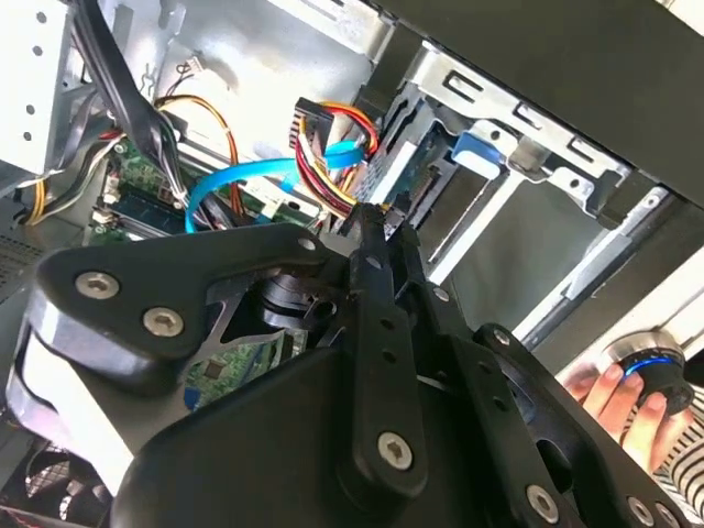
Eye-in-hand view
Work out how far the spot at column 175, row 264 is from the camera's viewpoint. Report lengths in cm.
8.3
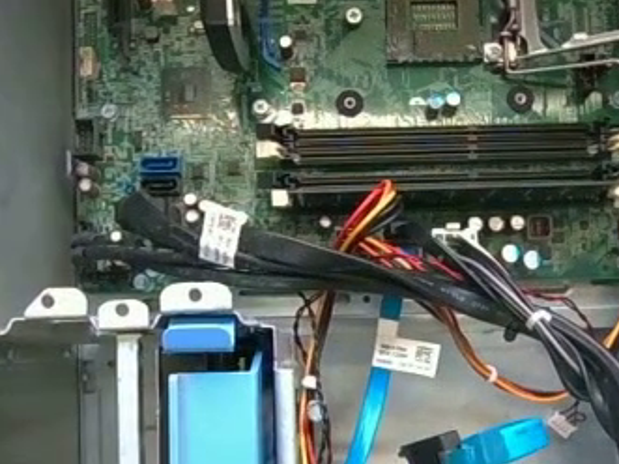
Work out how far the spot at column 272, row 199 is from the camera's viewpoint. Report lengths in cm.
32.7
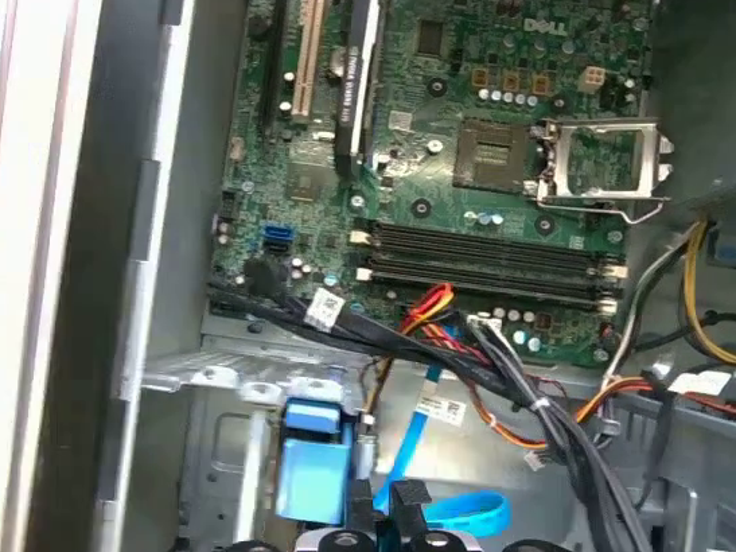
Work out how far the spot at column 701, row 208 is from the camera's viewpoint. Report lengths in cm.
28.3
